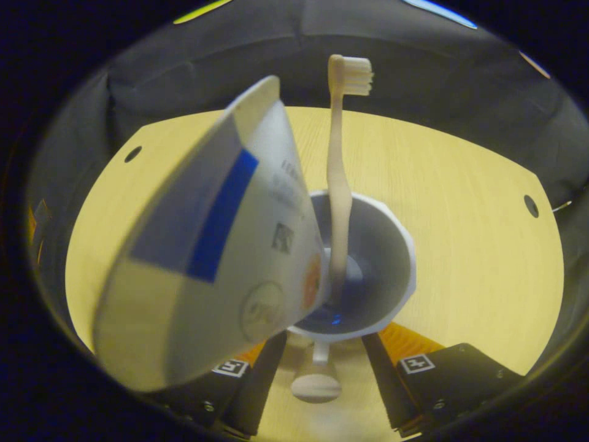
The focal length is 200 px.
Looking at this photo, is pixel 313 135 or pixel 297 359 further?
pixel 313 135

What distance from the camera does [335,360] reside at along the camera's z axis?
0.445 feet

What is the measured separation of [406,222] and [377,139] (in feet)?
0.53

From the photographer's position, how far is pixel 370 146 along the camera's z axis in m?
0.25

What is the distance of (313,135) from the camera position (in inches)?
10.75

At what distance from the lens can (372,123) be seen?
0.911 ft

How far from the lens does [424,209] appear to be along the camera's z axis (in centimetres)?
19.6

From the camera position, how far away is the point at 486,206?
182 millimetres

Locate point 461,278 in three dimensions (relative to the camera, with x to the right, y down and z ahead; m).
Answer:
(0.181, 0.073, 0.150)

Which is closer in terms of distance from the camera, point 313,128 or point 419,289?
point 419,289

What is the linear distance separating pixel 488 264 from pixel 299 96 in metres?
0.49

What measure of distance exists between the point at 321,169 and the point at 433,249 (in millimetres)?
174

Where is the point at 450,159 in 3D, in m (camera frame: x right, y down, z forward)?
(0.246, -0.118, 0.228)

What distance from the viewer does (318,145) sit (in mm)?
261

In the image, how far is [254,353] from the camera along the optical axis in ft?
0.28

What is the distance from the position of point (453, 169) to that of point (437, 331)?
0.26 meters

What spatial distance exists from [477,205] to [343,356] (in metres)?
0.28

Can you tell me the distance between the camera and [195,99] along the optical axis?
0.39m

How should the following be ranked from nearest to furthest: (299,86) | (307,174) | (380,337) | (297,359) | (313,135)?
(380,337), (297,359), (307,174), (313,135), (299,86)

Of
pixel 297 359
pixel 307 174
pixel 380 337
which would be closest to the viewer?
pixel 380 337

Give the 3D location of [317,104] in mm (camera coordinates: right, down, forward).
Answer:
(40, -296, 365)

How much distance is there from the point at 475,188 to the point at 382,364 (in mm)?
300
